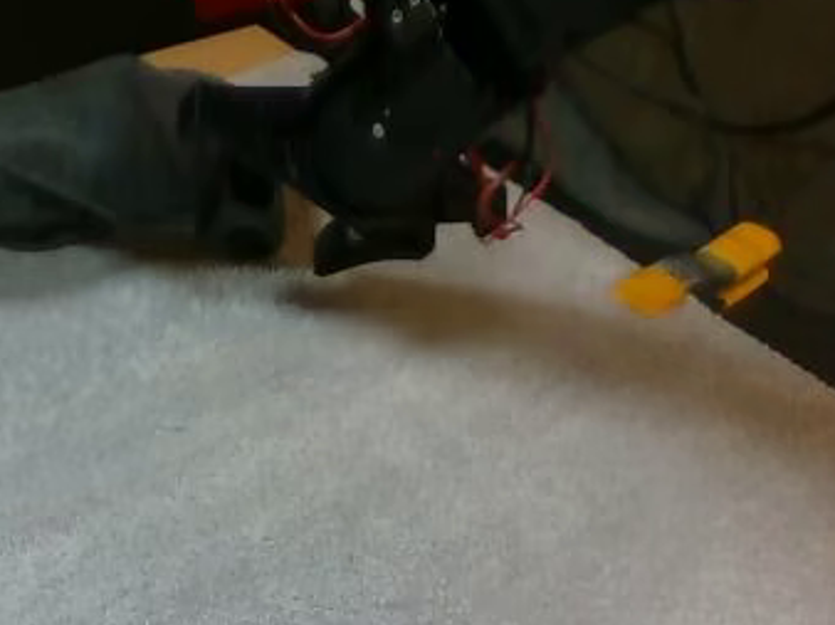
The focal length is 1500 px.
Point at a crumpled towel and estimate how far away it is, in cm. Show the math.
Position in the image: (35, 169)
Endpoints: (34, 82), (39, 248)
Apparent size = sqrt((39 - 34)**2 + (248 - 82)**2) = 166 px
Real size ~ 7.7 cm
Depth = focal length * real size / apparent size = 1500 * 7.7 / 166 = 69.6 cm
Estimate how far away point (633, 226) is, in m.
0.77
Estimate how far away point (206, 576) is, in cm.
55.8
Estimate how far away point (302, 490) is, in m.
0.60
